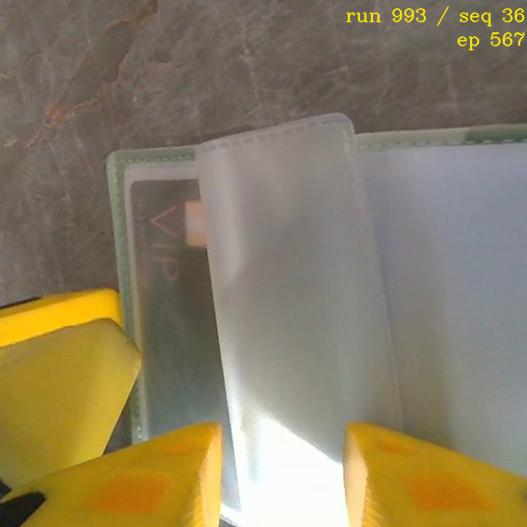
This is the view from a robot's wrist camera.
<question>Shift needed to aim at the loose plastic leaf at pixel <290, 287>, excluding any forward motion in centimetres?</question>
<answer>Right: 0.1 centimeters and up: 2.9 centimeters</answer>
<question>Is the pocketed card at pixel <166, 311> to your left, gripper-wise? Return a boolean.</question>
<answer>True</answer>
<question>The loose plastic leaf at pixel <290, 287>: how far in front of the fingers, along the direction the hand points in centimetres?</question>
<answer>1.3 centimeters</answer>
